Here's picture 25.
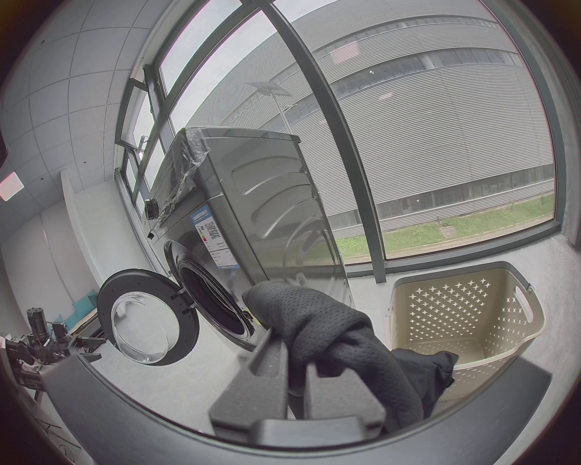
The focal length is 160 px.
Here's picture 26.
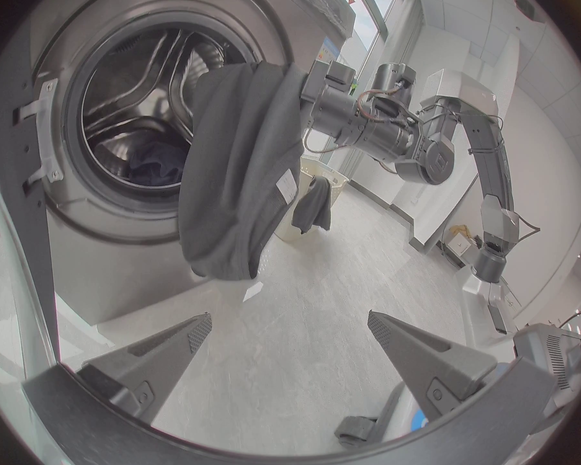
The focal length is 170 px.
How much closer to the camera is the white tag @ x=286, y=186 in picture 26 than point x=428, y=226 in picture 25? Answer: 538 millimeters
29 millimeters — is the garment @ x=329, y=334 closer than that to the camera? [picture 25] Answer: Nope
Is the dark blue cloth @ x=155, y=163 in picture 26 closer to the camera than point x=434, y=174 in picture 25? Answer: Yep
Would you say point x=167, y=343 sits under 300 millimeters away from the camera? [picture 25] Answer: Nope
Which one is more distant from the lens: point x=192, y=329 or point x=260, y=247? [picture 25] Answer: Point x=192, y=329
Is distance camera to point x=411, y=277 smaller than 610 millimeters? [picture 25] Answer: Yep
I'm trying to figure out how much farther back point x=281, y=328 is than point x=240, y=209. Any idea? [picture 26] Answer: 321 millimeters
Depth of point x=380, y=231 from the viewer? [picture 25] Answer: 799 millimeters
